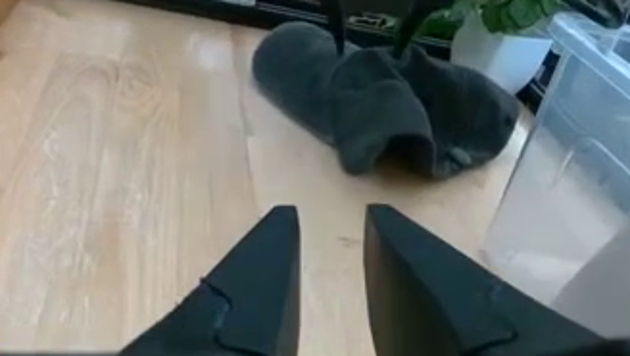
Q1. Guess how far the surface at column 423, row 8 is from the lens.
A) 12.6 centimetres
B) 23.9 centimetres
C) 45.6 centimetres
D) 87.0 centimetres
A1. C

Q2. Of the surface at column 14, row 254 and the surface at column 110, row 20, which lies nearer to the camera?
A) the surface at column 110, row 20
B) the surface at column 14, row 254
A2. B

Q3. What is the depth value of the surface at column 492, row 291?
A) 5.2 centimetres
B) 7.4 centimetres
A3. B

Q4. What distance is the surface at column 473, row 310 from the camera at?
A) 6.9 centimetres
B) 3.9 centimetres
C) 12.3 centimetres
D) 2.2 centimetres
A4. A

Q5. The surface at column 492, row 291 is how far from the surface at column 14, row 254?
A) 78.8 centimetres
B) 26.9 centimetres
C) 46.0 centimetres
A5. B

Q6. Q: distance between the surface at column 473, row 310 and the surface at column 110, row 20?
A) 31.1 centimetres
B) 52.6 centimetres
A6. B

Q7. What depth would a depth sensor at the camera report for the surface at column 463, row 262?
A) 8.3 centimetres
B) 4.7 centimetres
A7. A

